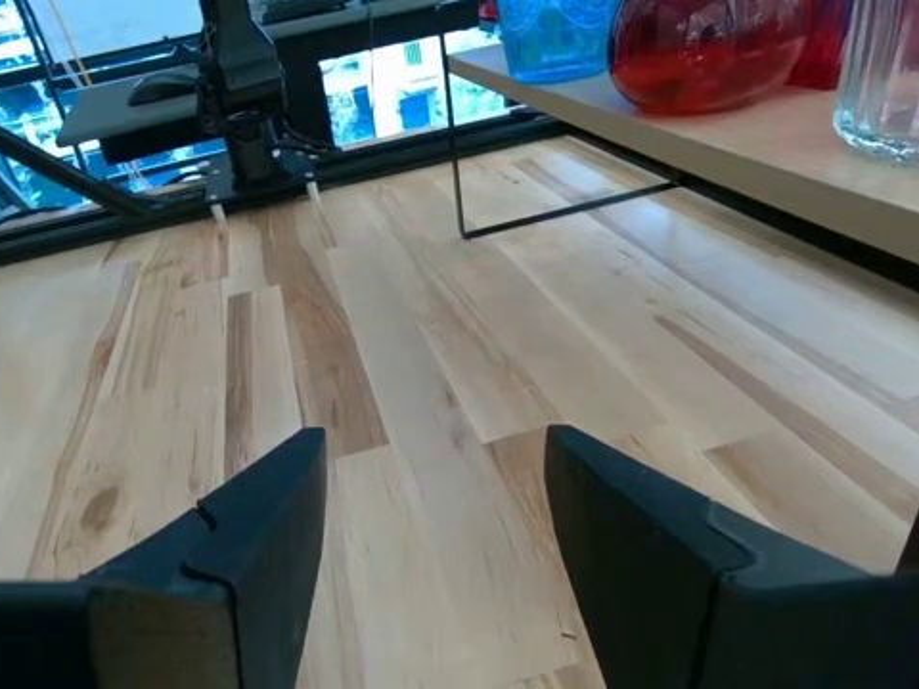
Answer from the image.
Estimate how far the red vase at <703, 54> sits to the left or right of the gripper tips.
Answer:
10.0 cm right
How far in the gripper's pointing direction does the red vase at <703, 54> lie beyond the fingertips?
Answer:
14.0 cm
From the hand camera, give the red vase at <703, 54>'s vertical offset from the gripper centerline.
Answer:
7.5 cm up
